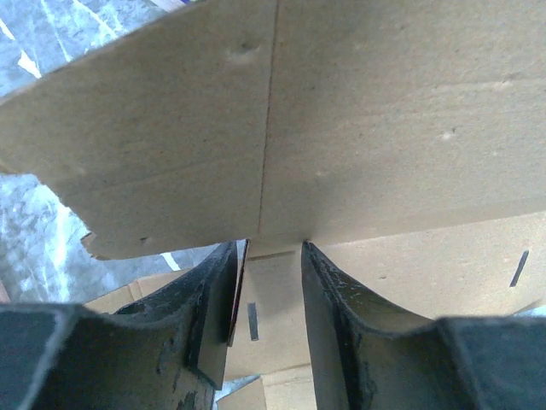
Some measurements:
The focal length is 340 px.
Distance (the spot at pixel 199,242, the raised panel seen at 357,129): 6 cm
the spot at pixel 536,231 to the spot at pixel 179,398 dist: 21 cm
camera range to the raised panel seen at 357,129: 8 cm
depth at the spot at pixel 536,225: 18 cm
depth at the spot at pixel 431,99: 7 cm
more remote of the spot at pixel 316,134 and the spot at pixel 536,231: The spot at pixel 536,231
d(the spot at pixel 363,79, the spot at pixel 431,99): 2 cm
